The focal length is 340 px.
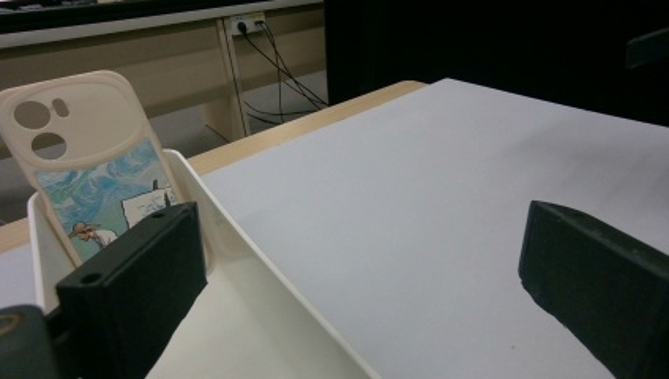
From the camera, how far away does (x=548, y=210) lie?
8.2 cm

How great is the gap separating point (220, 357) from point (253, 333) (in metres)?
0.025

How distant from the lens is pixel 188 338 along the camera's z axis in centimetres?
23.6

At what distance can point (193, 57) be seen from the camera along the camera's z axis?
1.512 metres

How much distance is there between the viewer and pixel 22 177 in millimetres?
1805

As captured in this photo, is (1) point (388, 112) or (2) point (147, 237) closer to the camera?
(2) point (147, 237)

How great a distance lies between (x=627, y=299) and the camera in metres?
0.064

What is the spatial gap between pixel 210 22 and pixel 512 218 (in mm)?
1551

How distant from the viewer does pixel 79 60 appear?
1282 mm

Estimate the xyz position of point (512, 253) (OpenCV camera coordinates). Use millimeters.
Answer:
(152, 54, 291)

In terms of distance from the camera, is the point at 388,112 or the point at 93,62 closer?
the point at 388,112

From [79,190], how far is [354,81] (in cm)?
146.2

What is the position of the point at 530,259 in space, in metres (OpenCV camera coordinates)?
(0.051, 0.018, 0.088)

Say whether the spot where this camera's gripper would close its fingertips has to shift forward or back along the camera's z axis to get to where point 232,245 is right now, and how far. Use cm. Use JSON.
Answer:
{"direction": "forward", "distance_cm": 9.8}

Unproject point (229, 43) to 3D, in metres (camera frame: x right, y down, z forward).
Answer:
(-0.474, -0.668, 1.552)

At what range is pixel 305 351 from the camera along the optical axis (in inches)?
6.86

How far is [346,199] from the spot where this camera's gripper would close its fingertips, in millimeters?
253

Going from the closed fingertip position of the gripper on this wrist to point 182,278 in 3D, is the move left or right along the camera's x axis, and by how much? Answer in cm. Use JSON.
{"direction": "left", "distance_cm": 4.5}

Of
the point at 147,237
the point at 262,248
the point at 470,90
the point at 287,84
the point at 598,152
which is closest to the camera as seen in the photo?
the point at 147,237

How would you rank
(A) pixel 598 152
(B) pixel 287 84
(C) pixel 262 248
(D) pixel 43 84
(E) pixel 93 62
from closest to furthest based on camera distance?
1. (D) pixel 43 84
2. (C) pixel 262 248
3. (A) pixel 598 152
4. (E) pixel 93 62
5. (B) pixel 287 84

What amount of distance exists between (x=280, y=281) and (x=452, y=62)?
4.221 feet

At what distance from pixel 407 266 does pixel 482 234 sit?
0.268ft

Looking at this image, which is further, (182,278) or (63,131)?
(63,131)

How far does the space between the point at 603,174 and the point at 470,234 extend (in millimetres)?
203

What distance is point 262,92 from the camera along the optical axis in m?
2.417

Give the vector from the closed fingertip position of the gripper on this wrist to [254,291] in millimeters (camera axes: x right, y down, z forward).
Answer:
(-58, 54, 96)

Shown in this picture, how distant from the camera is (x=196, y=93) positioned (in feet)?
5.245
